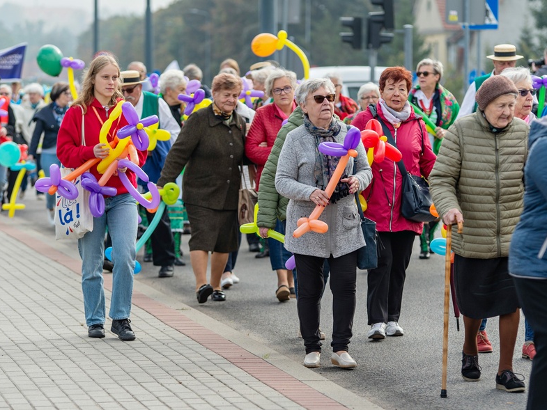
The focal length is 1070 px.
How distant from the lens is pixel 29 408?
528 cm

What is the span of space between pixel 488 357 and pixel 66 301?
11.7ft

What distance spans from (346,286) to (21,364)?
198cm

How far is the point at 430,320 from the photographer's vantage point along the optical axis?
7959mm

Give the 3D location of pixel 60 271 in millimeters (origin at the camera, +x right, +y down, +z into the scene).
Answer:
(-2080, 653, 10388)

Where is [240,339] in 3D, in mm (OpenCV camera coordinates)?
(-223, 915, 7253)

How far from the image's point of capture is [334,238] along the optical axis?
251 inches

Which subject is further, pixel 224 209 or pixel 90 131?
pixel 224 209

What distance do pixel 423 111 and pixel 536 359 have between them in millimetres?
5904

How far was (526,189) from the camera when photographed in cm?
479

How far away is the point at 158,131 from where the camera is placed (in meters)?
9.00

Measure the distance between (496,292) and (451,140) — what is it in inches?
34.3

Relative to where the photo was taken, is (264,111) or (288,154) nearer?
(288,154)

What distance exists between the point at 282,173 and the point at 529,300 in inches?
80.4

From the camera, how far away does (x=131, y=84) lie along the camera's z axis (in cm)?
984

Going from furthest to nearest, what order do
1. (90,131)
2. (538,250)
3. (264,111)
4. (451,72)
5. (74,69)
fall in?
(451,72) → (74,69) → (264,111) → (90,131) → (538,250)

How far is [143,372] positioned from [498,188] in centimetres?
225

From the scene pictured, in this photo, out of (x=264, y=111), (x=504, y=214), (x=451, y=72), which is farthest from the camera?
(x=451, y=72)

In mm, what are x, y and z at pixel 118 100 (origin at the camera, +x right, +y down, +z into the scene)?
(-1039, -699, 7124)

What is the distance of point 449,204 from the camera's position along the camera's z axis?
18.5 feet

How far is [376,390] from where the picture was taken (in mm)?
5980

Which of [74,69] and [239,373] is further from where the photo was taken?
[74,69]

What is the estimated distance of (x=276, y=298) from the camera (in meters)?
9.16
